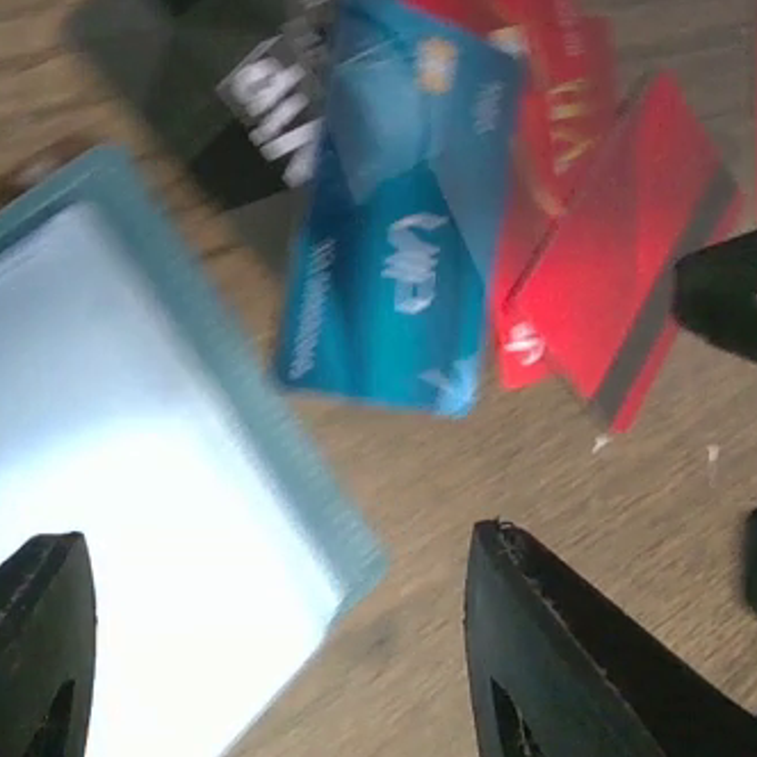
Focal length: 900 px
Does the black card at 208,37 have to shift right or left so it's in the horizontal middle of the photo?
right

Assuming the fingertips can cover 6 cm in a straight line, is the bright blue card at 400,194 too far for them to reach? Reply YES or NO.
YES

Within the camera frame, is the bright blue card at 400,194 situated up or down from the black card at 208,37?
down

